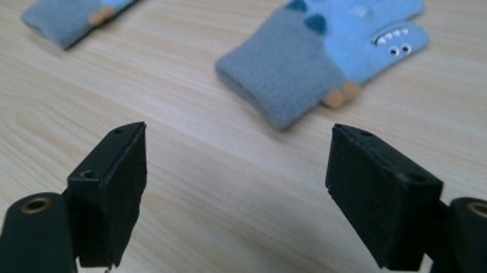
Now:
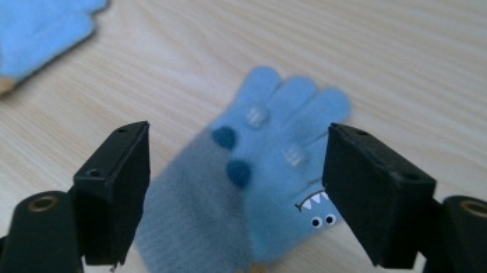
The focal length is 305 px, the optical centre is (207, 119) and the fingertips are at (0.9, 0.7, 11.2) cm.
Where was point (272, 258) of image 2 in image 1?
[362, 77]
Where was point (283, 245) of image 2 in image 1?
[369, 68]
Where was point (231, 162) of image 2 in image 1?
[306, 18]
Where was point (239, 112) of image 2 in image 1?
out of view
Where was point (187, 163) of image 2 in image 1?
[268, 28]
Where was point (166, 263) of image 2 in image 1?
[269, 82]
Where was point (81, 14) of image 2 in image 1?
out of view
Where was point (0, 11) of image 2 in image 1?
out of view
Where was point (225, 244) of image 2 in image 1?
[316, 69]
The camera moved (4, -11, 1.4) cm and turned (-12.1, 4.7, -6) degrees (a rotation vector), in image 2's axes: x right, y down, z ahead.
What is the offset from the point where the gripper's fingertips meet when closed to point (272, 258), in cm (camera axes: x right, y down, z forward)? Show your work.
In image 1: (362, 77)
Lens distortion: small
With the camera's turn undone = (362, 77) rotated by (12.1, -4.7, 6) degrees = (345, 27)
Parallax in y = 27 - 258 = -231 px
Pixels from centre = 27 - 119 = -92 px
Depth = (focal length · move down - pixels from centre · move ahead) / parallax = (305 · (-11) - (-92) · 1.4) / (-231) = (-3355 - (-128.8)) / (-231) = -3226.2 / (-231) = 14.0 cm
Right of the camera = (x - centre x) · depth / focal length = (272 - 207) · 14.0 / 305 = 3.0 cm
Down from the camera = (y - centre y) · depth / focal length = (258 - 119) · 14.0 / 305 = 6.4 cm
From the fingertips = (right, down, depth) - fingertips = (3.0, 6.4, 14.0) - (0.9, 0.7, 11.2) = (2.1, 5.7, 2.8) cm
Between the fingers? no
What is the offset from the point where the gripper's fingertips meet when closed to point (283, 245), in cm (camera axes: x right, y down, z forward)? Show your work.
In image 1: (369, 68)
Lens distortion: small
With the camera's turn undone = (369, 68) rotated by (12.1, -4.7, 6) degrees = (353, 19)
Parallax in y = 19 - 245 = -226 px
Pixels from centre = 19 - 119 = -100 px
Depth = (focal length · move down - pixels from centre · move ahead) / parallax = (305 · (-11) - (-100) · 1.4) / (-226) = (-3355 - (-140)) / (-226) = -3215 / (-226) = 14.2 cm
Right of the camera = (x - centre x) · depth / focal length = (283 - 207) · 14.2 / 305 = 3.5 cm
Down from the camera = (y - centre y) · depth / focal length = (245 - 119) · 14.2 / 305 = 5.9 cm
From the fingertips = (right, down, depth) - fingertips = (3.5, 5.9, 14.2) - (0.9, 0.7, 11.2) = (2.6, 5.2, 3.0) cm
Between the fingers? no
